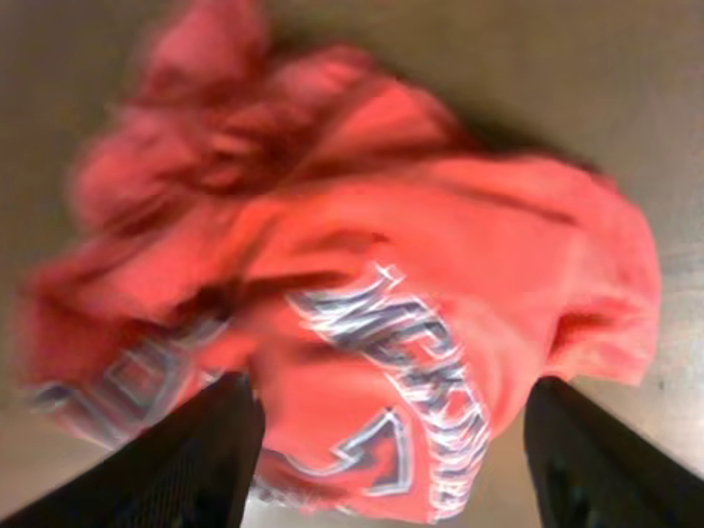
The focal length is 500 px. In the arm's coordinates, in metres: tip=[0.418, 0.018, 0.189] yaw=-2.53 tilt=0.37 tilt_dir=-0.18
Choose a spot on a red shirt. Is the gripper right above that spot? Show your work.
Red shirt: pixel (316, 288)
Where the gripper would land: (470, 306)
Offset right in the image: about -0.061 m
Offset up in the image: about 0.010 m
Image right, in the arm's axes = (cos(yaw), sin(yaw)) = (cos(-2.53), sin(-2.53)) = (-0.819, -0.574)
Image up, in the arm's axes = (-sin(yaw), cos(yaw)) = (0.574, -0.819)
Move = offset right * image right + offset up * image up = -0.061 * (-0.819, -0.574) + 0.010 * (0.574, -0.819) = (0.056, 0.027) m
Target = tip + move = (0.418, 0.018) + (0.056, 0.027) = (0.474, 0.045) m
Distance to move = sqrt(0.056^2 + 0.027^2) = 0.062 m
Lined up (within 0.02 m)? 0.062 >= 0.02, so no
